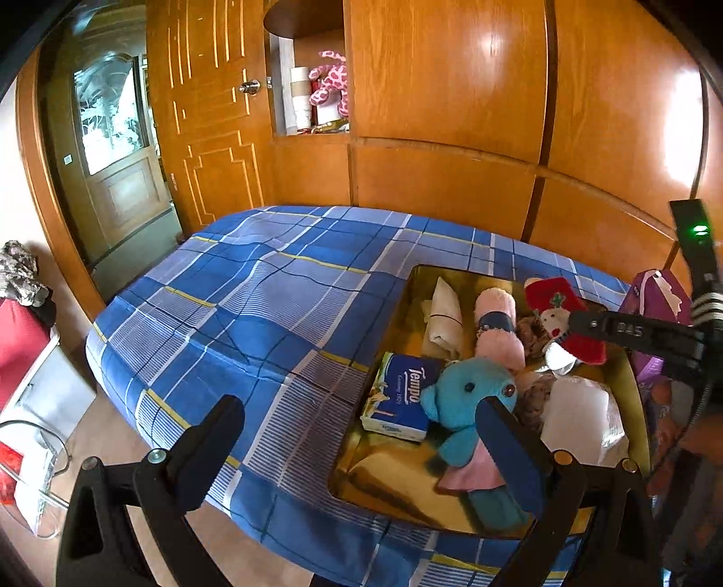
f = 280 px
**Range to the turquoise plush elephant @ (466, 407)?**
About 185 mm.

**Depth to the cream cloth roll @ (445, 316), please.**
About 281 mm.

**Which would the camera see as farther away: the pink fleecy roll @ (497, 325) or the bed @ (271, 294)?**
The bed.

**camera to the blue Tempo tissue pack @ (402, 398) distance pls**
About 213 mm.

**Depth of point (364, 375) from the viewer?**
About 277 mm.

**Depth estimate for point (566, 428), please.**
About 156 mm.

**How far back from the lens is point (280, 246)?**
About 475 mm.

